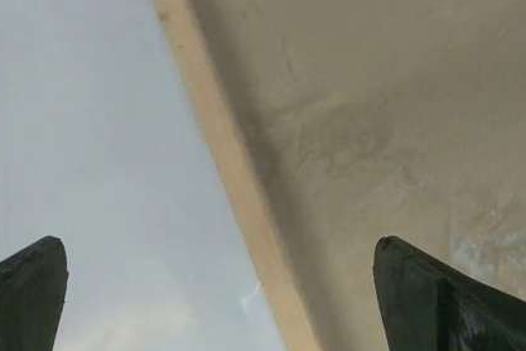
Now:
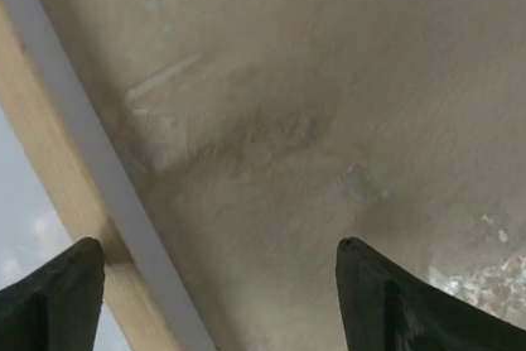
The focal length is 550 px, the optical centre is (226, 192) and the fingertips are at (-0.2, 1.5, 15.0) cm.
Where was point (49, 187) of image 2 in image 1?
[219, 169]
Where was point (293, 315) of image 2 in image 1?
[359, 266]
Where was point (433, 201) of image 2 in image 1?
[450, 190]
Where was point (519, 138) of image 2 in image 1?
[500, 152]
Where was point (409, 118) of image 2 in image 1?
[436, 138]
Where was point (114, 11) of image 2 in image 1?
[261, 69]
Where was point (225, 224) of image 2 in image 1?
[318, 202]
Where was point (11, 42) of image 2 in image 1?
[210, 75]
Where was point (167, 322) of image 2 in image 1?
[282, 257]
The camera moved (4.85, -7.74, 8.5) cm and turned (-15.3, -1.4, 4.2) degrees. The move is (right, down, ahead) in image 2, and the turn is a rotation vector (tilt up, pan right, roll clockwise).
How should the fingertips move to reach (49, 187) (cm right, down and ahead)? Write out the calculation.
Match in image 1: (219, 169)
Lens distortion: small
With the camera's turn undone = (219, 169) rotated by (15.3, 1.4, -4.2) degrees = (225, 17)
Disparity in x = 225 − 49 = 176 px
Pixels from centre = 225 − 226 = -1 px
Depth = (focal length × move right − pixels from centre × move ahead) / disparity = (550 × 4.85 − (-1) × 8.5) / 176 = (2667.5 − (-8.5)) / 176 = 2676 / 176 = 15.2 cm
Right of the camera = (x − centre x) × depth / focal length = (49 − 226) × 15.2 / 550 = -4.9 cm
Down from the camera = (y − centre y) × depth / focal length = (187 − 192) × 15.2 / 550 = -0.1 cm
From the fingertips = (right, down, depth) − fingertips = (-4.9, -0.1, 15.2) − (-0.2, 1.5, 15.0) = (-4.7, -1.6, 0.2) cm
Between the fingers? maybe
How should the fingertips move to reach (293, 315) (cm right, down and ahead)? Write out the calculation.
Match in image 1: (359, 266)
Lens distortion: small
With the camera's turn undone = (359, 266) rotated by (15.3, 1.4, -4.2) degrees = (373, 108)
Disparity in y = 108 − 315 = -207 px
Pixels from centre = 108 − 192 = -84 px
Depth = (focal length × move down − pixels from centre × move ahead) / disparity = (550 × (-7.74) − (-84) × 8.5) / (-207) = (-4257 − (-714)) / (-207) = -3543 / (-207) = 17.1 cm
Right of the camera = (x − centre x) × depth / focal length = (293 − 226) × 17.1 / 550 = 2.1 cm
Down from the camera = (y − centre y) × depth / focal length = (315 − 192) × 17.1 / 550 = 3.8 cm
From the fingertips = (right, down, depth) − fingertips = (2.1, 3.8, 17.1) − (-0.2, 1.5, 15.0) = (2.3, 2.3, 2.1) cm
Between the fingers? no
